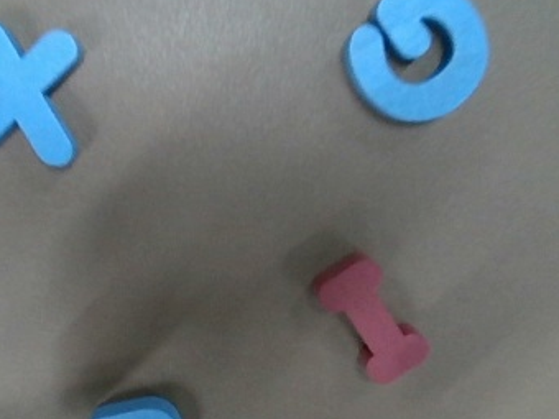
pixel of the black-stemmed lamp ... can't see any black-stemmed lamp
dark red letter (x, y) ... 370,316
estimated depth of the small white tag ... not found
